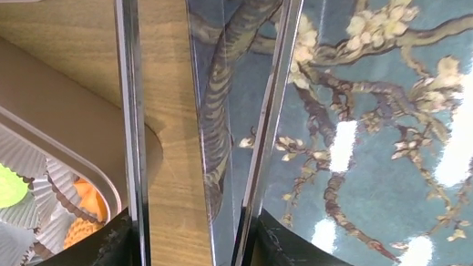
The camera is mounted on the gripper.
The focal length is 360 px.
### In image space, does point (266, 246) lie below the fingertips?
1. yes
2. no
1. yes

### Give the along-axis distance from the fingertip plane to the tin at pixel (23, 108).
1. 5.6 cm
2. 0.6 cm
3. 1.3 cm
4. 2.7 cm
1. 5.6 cm

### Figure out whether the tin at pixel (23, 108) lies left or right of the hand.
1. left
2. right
1. left

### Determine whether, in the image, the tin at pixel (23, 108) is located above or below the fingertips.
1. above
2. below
1. above

